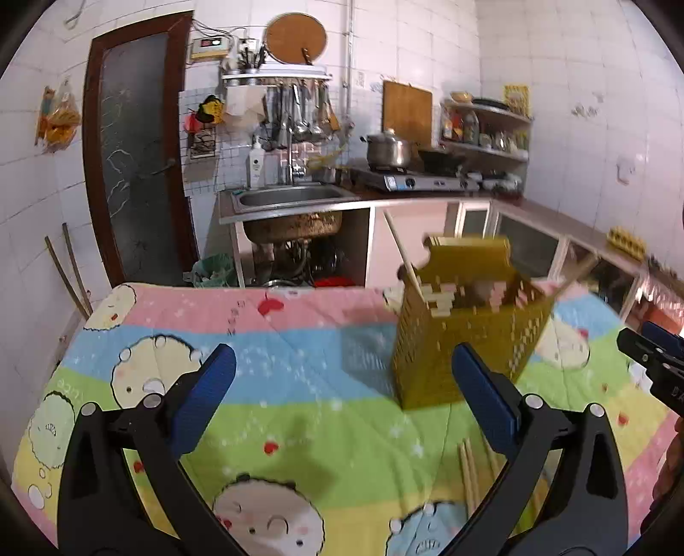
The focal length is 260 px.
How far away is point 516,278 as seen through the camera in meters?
0.263

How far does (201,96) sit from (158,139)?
0.316m

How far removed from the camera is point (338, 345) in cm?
32.5

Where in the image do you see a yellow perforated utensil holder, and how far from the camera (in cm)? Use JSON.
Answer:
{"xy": [465, 316], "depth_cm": 19.3}

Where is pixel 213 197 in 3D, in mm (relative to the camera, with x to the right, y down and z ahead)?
(-706, -410, 1284)

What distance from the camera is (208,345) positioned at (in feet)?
1.014

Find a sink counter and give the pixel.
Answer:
(290, 198)

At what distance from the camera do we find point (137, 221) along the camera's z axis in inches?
44.93

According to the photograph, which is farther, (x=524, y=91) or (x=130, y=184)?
(x=524, y=91)

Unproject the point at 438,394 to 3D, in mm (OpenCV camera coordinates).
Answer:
(99, 125, 237)

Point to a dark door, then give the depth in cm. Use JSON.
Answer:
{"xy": [132, 145], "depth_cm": 94.5}

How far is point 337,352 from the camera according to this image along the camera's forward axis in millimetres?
314

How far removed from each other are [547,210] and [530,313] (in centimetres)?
178.0

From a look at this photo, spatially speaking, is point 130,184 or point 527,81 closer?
point 130,184

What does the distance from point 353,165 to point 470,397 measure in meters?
1.521

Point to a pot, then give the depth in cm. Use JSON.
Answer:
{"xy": [389, 152], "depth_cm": 121.0}

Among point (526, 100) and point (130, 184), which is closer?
point (130, 184)

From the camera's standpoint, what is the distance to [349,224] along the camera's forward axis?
4.156ft

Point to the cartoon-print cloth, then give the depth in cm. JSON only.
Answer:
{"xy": [240, 342], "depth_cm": 32.0}

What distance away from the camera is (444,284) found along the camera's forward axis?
0.867ft

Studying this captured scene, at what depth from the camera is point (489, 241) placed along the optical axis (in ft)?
0.838

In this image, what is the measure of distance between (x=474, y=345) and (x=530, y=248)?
4.755 feet
